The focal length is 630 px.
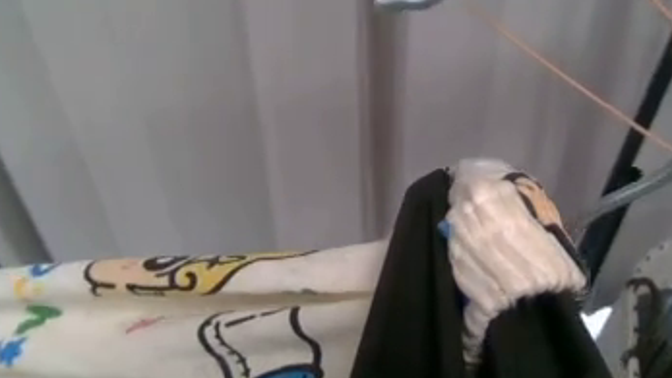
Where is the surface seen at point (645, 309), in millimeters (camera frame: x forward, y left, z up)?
(908, -469, -182)

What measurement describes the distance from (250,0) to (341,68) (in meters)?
0.171

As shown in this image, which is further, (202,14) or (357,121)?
(357,121)

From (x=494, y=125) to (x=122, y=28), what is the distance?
0.603 meters

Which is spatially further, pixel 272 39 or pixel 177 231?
pixel 177 231

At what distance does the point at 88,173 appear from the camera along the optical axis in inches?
38.80

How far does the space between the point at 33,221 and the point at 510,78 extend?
0.789m

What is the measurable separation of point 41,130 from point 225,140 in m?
0.249

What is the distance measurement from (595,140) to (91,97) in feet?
2.837

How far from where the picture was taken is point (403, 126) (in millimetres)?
1051

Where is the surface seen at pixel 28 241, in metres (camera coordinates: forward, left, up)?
(1.063, 0.489, -0.085)

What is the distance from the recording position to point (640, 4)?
97.2 cm

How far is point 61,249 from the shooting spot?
108.2 cm

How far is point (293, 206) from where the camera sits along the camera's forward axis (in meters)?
1.117

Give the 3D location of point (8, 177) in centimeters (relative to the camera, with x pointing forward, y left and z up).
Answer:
(97.1, 47.2, 1.6)

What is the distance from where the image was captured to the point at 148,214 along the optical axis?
1061 mm

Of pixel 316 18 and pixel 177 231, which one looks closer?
pixel 316 18

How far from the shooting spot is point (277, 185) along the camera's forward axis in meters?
1.078

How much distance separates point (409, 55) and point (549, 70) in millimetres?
248

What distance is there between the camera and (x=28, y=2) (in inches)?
31.43

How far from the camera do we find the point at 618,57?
3.425 feet
